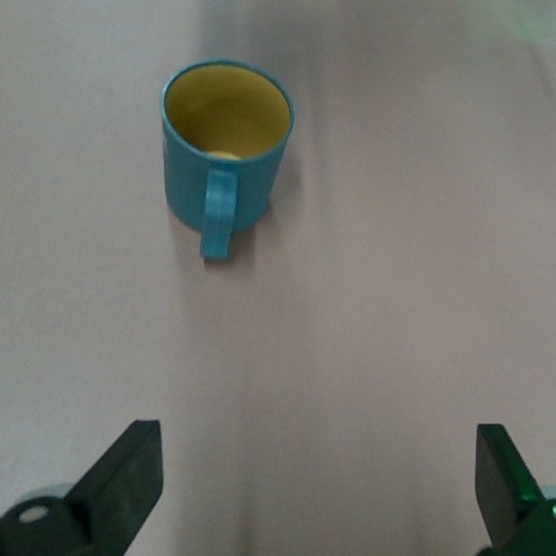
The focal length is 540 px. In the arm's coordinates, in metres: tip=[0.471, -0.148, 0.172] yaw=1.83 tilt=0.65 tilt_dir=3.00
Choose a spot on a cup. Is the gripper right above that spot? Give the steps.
Cup: pixel (229, 114)
Where the gripper would land: (254, 478)
Offset right in the picture ≈ -0.039 m
Offset up in the picture ≈ 0.231 m
Picture right, in the arm's axes = (cos(yaw), sin(yaw)) = (cos(1.83), sin(1.83)) = (-0.256, 0.967)
Picture up, in the arm's axes = (-sin(yaw), cos(yaw)) = (-0.967, -0.256)
Move = offset right × picture right + offset up × picture up = -0.039 × (-0.256, 0.967) + 0.231 × (-0.967, -0.256) = (-0.213, -0.097) m
Target = tip + move = (0.471, -0.148) + (-0.213, -0.097) = (0.258, -0.245) m
Length of the move = √((-0.213)² + (-0.097)²) = 0.234 m
Lined up (within 0.02 m)? 0.234 ≥ 0.02, so no
